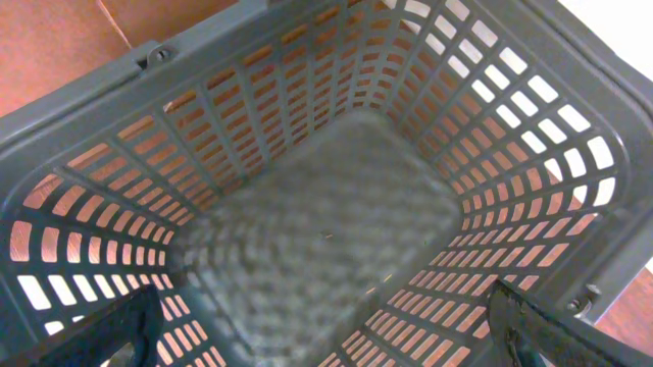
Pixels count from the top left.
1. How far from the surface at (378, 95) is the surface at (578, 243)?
29.6 centimeters
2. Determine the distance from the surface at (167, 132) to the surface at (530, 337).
27.4 centimeters
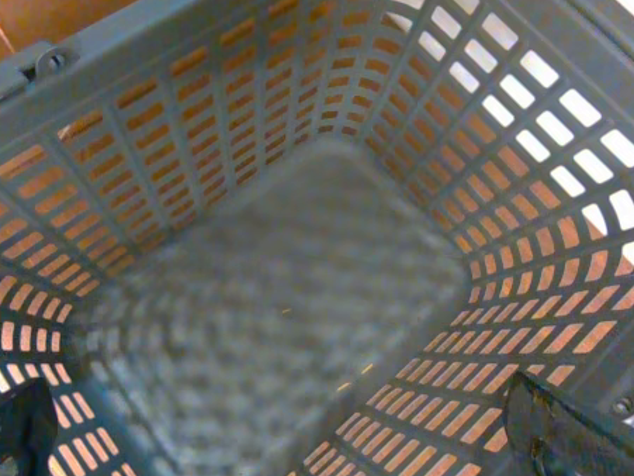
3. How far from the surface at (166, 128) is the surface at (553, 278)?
29.9 centimeters
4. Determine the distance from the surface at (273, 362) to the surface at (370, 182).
21.0 centimeters
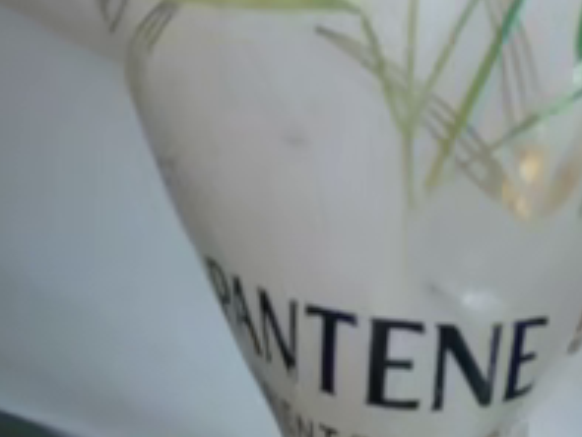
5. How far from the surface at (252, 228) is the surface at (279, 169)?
0.6 centimeters
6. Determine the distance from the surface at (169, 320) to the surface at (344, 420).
48.9 centimeters
